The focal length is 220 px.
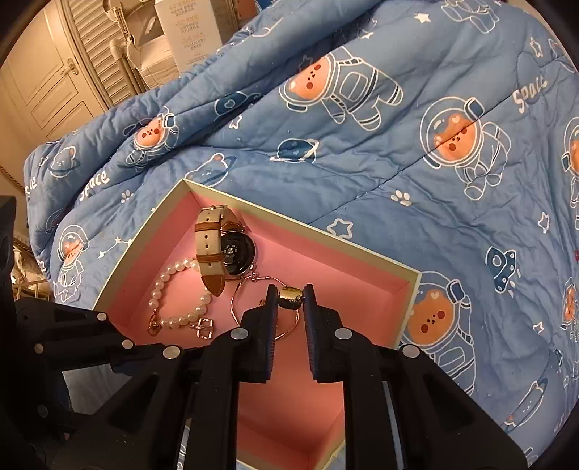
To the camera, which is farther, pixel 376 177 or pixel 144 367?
pixel 376 177

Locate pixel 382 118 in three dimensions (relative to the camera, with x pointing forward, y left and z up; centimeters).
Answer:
(16.8, -8.4, 10.3)

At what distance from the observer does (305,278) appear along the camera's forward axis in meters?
0.170

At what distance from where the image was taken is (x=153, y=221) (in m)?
0.160

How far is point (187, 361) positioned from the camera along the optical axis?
0.215 ft

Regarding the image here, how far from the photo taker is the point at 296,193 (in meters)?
0.208

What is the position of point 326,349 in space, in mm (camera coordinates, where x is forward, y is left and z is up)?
(74, -14, -43)

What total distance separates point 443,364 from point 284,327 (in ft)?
0.431

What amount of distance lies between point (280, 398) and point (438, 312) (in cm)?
13.8

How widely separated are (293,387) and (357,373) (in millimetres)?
100

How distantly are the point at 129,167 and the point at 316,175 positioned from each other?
235mm

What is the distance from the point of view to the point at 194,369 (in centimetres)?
6.2

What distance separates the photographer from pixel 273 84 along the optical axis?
8.33 inches

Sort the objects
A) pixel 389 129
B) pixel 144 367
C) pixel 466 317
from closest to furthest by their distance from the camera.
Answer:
pixel 144 367
pixel 466 317
pixel 389 129

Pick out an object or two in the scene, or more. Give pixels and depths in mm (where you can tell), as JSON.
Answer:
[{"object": "small gold earring", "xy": [289, 297], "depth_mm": 119}, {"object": "pearl bracelet", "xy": [177, 289]}, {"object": "watch", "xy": [224, 250]}, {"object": "white carton", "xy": [187, 32]}]

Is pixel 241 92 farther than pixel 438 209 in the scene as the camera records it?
Yes

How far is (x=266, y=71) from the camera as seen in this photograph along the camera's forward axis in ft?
0.631

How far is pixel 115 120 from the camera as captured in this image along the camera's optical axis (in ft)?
0.650
